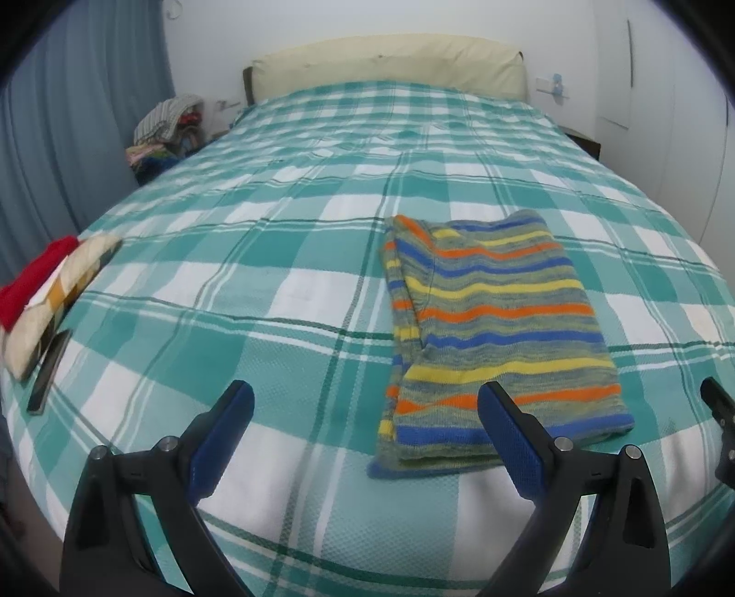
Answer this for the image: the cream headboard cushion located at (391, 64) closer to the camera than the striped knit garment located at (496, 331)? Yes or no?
No.

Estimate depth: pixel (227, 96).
I'd estimate 142.7 centimeters.

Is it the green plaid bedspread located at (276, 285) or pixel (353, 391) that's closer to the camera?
Pixel (353, 391) is nearer.

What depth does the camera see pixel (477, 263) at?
It's 24.1 centimeters away.

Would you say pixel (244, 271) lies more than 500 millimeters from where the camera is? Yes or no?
No.

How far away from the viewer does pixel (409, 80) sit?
That's 111.7 centimeters.

